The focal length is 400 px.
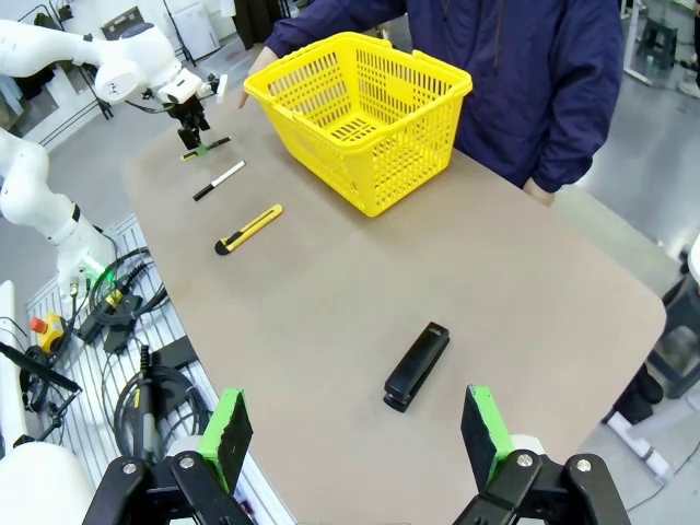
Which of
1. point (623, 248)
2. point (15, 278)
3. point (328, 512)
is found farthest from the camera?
point (15, 278)

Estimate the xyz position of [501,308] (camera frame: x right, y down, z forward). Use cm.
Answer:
(21.4, 5.2, 53.3)

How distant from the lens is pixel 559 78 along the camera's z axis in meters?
0.551

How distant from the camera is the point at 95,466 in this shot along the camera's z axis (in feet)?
2.080

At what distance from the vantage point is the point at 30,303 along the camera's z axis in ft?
3.090

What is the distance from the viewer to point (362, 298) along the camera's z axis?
584 mm

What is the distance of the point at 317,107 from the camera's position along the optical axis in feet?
2.574

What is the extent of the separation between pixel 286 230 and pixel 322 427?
0.351m

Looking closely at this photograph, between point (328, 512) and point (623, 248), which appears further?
point (623, 248)

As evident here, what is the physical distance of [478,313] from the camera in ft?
1.756

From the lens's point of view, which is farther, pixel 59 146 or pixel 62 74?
pixel 59 146

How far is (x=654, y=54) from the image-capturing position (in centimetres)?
239.1

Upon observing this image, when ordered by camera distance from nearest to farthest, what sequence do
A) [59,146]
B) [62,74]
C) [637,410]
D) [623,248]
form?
[637,410], [623,248], [62,74], [59,146]

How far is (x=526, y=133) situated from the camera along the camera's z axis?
677mm

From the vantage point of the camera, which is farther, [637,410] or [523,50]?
[637,410]

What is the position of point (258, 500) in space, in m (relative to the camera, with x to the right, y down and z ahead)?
(-0.150, 0.375, 0.566)

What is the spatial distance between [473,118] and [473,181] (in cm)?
15.4

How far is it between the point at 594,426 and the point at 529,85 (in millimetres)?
555

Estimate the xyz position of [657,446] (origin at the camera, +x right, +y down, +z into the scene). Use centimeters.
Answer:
(116.4, 66.0, 106.5)

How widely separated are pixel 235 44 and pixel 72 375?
353.6 centimetres

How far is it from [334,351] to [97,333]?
0.648 meters

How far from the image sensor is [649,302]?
483mm

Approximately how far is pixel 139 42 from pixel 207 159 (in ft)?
1.104
